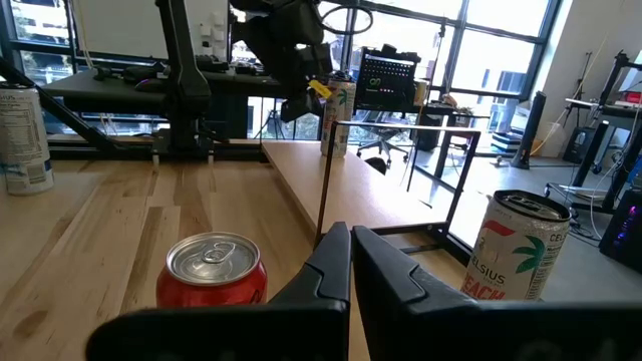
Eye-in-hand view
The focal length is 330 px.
- Wrist-cam up/down from the tool axis toward the red can at (213, 275): down
- camera range to the red can at (213, 275) (centimeters): 18.0
- sideways move to the red can at (213, 275) (centimeters; use signs: + is right): -7.4
